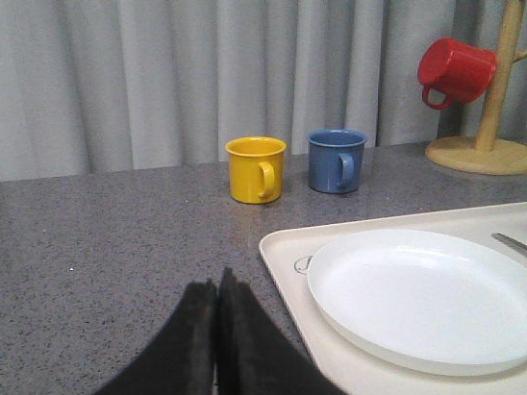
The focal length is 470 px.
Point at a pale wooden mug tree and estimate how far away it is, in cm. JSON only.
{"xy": [487, 154], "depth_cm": 69.4}
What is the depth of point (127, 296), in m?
0.419
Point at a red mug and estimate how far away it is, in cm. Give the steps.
Pixel: (457, 69)
Edge pixels: (419, 66), (487, 87)
Size in pixels = √((487 − 419)² + (87 − 66)²) = 71 px
True size ≈ 9.2 cm
Distance from the camera = focal length × true size ÷ size in pixels = 470 × 9.2 ÷ 71 = 60.9 cm
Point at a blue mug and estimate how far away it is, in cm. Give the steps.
Pixel: (336, 149)
Edge pixels: (309, 160), (362, 161)
Size in pixels = √((362 − 309)² + (161 − 160)²) = 53 px
True size ≈ 6.6 cm
Distance from the camera = focal length × true size ÷ size in pixels = 470 × 6.6 ÷ 53 = 58.5 cm
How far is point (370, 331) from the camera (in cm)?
36.0
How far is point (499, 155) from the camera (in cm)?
68.8
